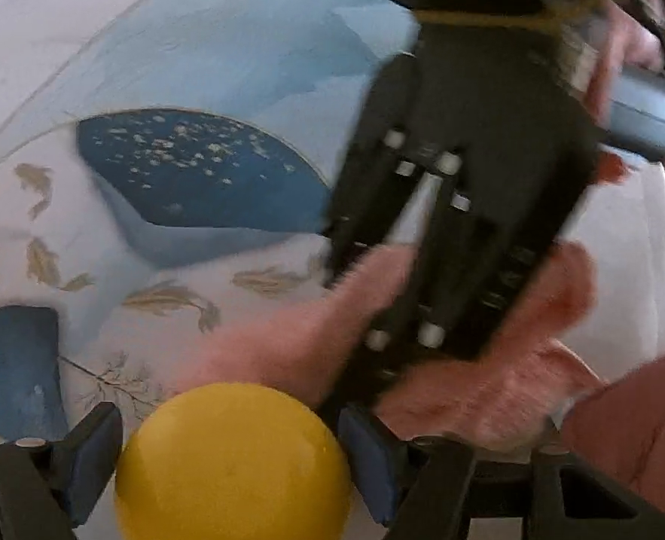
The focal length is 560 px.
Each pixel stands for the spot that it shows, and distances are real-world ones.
the spot at pixel 233,471 to the spot at pixel 525,401 dist: 17.9 centimetres
the spot at pixel 71,215 z distance from camera: 31.2 centimetres
distance camera to the spot at pixel 545,17: 14.9 centimetres
